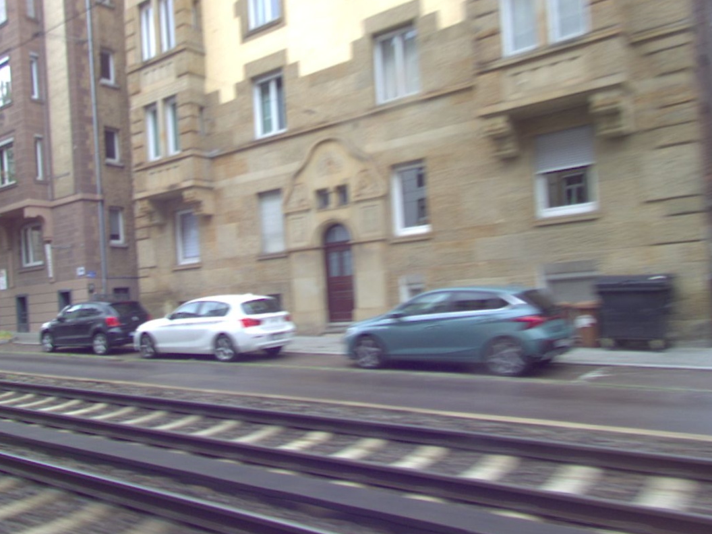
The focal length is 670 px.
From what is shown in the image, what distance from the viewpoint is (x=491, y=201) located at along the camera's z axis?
53.4ft

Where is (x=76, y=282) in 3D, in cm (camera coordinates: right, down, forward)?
(-1087, 57, 2491)

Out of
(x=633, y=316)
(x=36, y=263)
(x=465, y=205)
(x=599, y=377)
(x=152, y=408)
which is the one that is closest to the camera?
(x=152, y=408)

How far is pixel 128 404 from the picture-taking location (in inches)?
401

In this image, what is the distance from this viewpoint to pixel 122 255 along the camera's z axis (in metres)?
26.4

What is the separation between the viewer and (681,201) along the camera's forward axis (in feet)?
46.9

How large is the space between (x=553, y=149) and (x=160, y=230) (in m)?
12.4

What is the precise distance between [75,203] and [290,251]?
427 inches

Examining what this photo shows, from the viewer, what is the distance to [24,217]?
25049 millimetres

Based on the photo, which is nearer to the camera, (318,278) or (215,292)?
(318,278)

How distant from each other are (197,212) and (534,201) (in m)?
9.89

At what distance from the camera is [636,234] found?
14755mm

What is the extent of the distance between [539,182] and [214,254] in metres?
9.88

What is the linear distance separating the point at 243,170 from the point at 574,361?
11803 millimetres

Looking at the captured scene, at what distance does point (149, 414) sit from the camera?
902cm

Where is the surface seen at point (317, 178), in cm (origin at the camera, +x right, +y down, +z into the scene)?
(-112, -237, 1878)

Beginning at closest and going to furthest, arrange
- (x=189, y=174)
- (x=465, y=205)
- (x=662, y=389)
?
1. (x=662, y=389)
2. (x=465, y=205)
3. (x=189, y=174)

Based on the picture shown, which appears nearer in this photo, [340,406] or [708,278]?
[340,406]

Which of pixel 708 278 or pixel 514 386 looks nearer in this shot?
pixel 514 386

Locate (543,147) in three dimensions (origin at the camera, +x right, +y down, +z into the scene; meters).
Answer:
(4.03, -2.54, 15.93)

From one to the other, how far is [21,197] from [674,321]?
22666 millimetres

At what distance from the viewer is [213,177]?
20.9m

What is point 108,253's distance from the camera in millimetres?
25586
